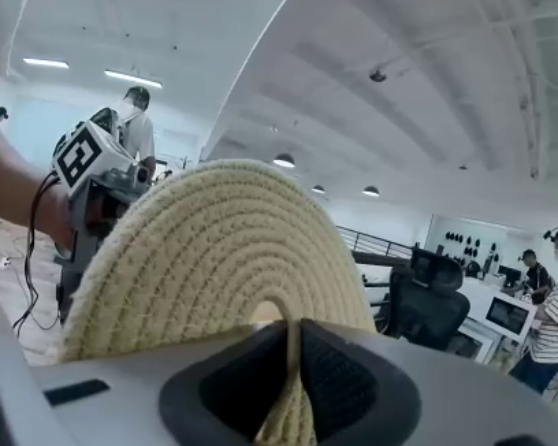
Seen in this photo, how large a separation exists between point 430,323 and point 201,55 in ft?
16.66

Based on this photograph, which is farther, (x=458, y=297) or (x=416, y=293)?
(x=416, y=293)

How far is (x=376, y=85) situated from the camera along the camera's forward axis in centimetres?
299.3

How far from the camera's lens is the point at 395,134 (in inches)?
172.43

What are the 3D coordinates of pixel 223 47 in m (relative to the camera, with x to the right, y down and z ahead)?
(-1.028, -3.112, 3.006)

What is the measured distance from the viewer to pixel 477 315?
0.99 meters

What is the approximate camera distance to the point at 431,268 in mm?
890

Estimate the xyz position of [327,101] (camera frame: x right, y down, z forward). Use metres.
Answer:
(1.006, -2.587, 3.982)

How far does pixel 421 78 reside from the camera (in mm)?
2391

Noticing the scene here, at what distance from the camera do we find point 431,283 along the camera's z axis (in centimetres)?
87.7

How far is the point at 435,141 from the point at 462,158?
1003mm

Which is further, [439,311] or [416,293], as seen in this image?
[416,293]

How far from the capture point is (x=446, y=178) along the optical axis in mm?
5051

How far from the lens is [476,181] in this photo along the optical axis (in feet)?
13.94

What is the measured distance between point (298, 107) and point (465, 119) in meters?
3.51

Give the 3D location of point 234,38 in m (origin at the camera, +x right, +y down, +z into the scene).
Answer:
(-0.783, -3.043, 2.764)

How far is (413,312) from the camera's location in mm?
967

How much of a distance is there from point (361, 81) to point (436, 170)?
4.18 metres

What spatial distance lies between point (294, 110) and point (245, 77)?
364.5 cm

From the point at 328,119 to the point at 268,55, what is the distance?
4091 millimetres
